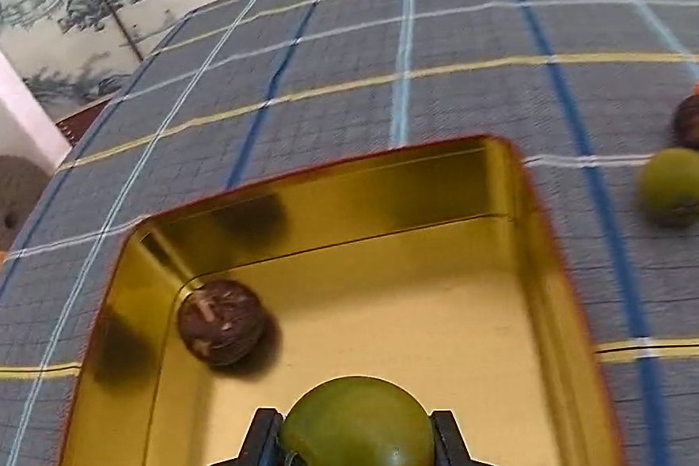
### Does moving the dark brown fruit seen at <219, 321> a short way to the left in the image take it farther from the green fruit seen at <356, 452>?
yes

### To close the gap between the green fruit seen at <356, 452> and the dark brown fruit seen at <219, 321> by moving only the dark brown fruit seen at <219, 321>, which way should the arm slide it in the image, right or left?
right

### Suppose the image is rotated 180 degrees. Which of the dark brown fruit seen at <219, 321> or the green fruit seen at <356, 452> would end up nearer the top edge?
the green fruit

